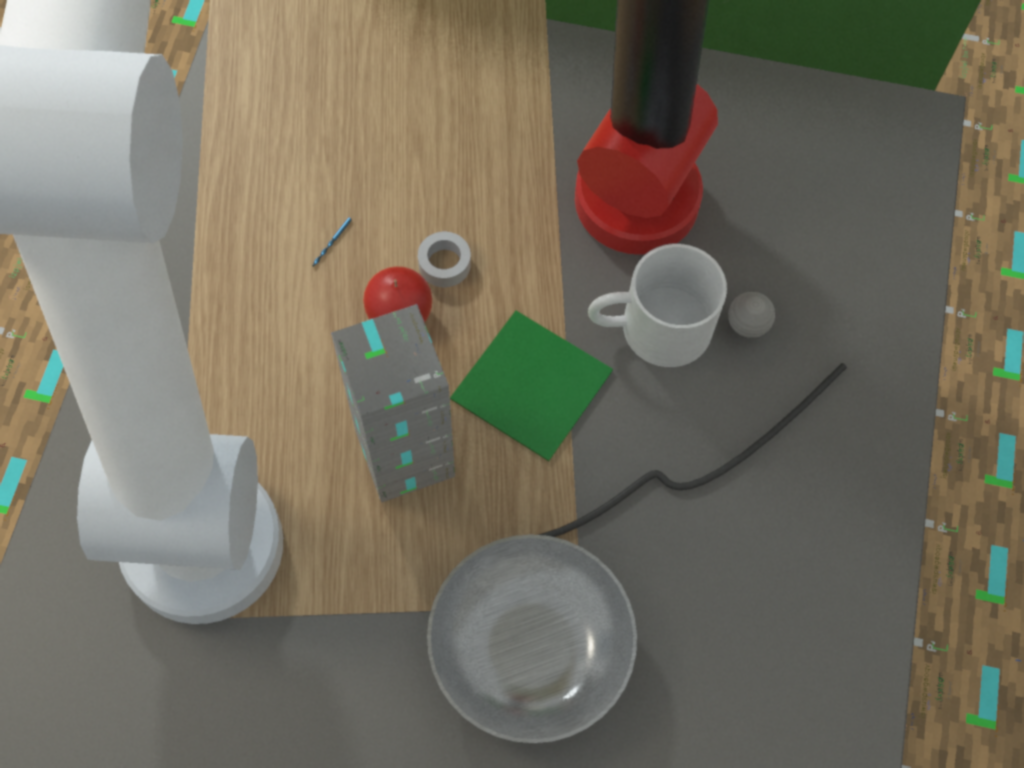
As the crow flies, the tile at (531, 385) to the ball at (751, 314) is 0.7 ft.
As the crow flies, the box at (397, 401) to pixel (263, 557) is 0.7 ft.
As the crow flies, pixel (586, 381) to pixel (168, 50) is 4.9 ft.
